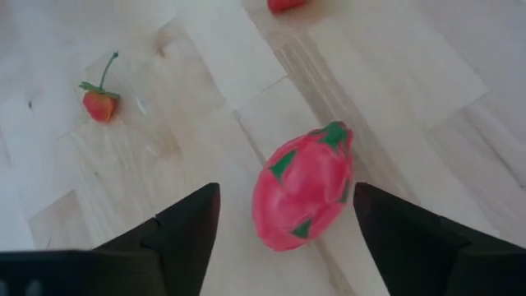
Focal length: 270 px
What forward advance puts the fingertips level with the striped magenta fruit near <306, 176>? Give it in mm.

About 18 millimetres, forward only.

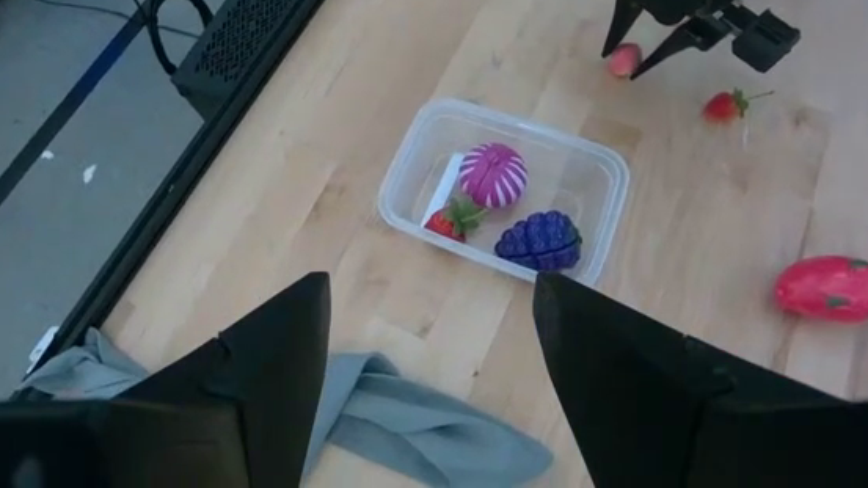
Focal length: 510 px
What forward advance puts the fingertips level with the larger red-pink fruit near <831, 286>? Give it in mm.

About 210 millimetres, forward only.

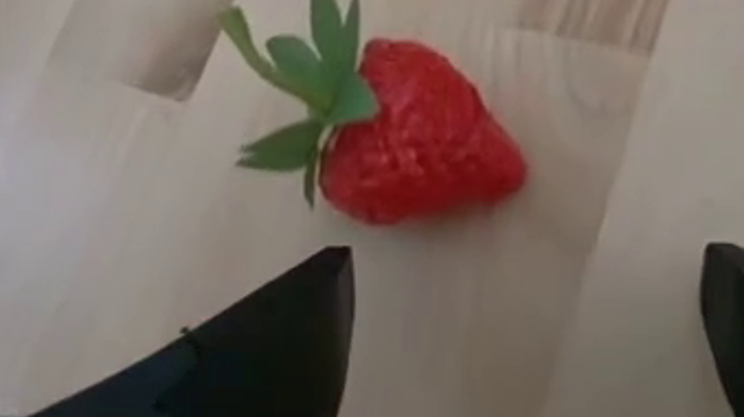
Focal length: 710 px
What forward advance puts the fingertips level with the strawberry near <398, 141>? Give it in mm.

About 11 millimetres, forward only.

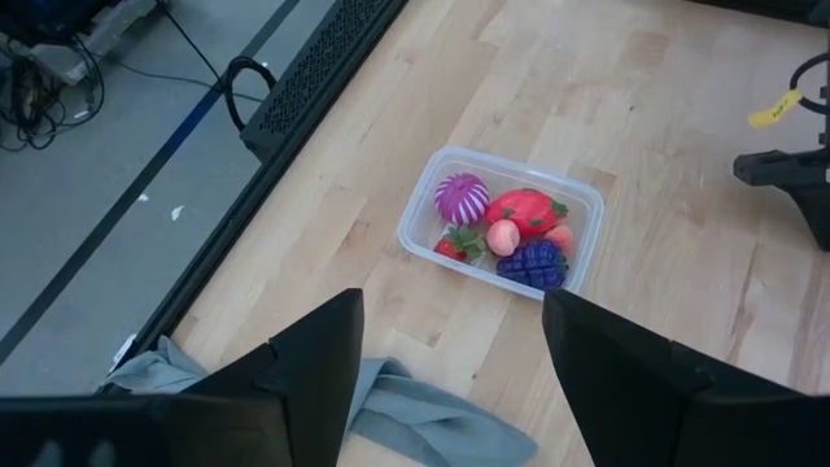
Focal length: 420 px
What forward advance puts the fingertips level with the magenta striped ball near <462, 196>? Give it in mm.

About 306 millimetres, forward only.

